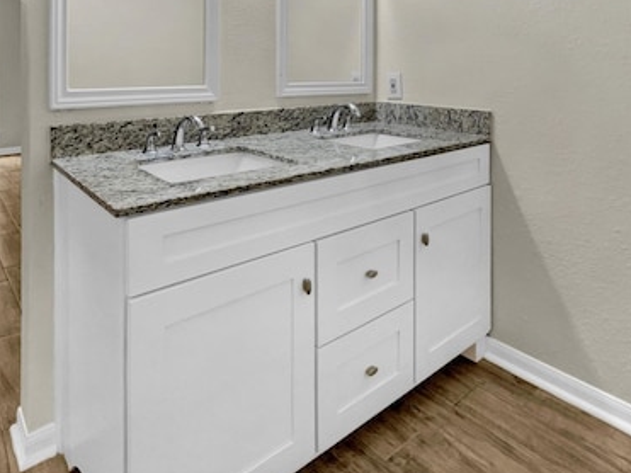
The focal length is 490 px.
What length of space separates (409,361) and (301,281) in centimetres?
64

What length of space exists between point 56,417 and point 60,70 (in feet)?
3.50

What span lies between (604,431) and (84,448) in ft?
5.38

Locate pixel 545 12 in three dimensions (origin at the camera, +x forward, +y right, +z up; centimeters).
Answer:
(178, 79, 79)

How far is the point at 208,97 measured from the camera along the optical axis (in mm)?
1671

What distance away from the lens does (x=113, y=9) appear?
1.39 m

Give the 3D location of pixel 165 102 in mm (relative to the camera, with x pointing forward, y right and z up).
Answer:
(1562, -515, 458)

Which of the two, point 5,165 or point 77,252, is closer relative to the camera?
point 77,252

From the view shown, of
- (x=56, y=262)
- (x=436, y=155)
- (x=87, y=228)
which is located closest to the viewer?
(x=87, y=228)

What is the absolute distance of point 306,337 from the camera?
1.36m

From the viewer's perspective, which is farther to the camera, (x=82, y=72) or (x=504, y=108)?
(x=504, y=108)

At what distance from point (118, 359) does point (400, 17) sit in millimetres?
1896

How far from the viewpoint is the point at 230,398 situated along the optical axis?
47.2 inches

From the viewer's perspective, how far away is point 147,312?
3.26ft

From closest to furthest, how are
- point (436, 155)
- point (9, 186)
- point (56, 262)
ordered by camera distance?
point (56, 262)
point (436, 155)
point (9, 186)

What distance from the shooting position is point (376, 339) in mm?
1608

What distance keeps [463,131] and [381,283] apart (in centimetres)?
85

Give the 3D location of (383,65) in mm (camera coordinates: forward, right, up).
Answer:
(2300, 310, 815)

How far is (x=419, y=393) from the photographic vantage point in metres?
1.96

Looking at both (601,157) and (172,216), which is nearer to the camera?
(172,216)

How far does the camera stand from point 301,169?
129cm

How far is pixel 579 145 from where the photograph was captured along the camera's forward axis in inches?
71.4

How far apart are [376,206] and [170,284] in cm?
73
